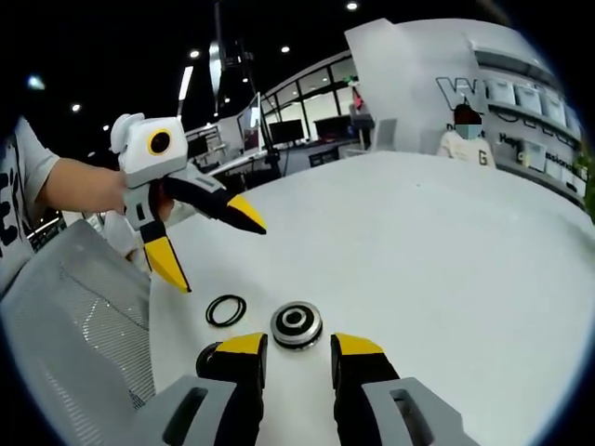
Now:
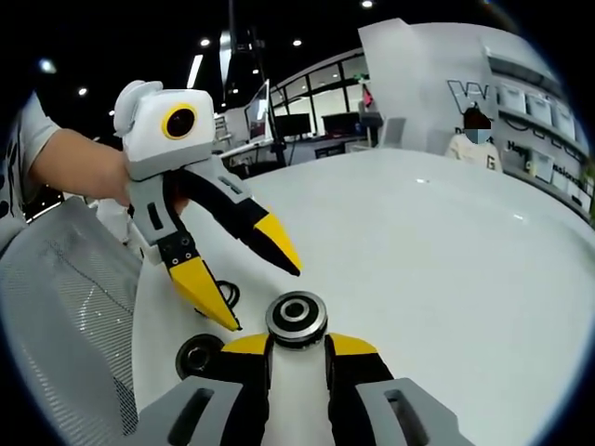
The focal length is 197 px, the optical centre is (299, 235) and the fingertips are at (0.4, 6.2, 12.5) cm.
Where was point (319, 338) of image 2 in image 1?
[315, 340]
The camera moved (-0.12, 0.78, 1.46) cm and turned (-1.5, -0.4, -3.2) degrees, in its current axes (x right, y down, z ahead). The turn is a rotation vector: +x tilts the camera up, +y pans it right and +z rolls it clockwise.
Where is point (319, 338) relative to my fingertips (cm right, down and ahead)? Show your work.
In image 1: (315, 340)
Lens distortion: small
Corrected for the turn = (315, 340) rotated by (1.5, 0.4, 3.2) degrees = (310, 334)
Disparity in x = 310 - 319 = -9 px, too small to triangulate
Depth by eye ≈ 11.9 cm
Right of the camera ≈ 1.3 cm
Down from the camera ≈ 6.8 cm
Offset = (right, down, depth) - fingertips = (1.3, 6.8, 11.9) - (0.4, 6.2, 12.5) = (0.9, 0.6, -0.6) cm
Would closing now pinch that exact spot? yes
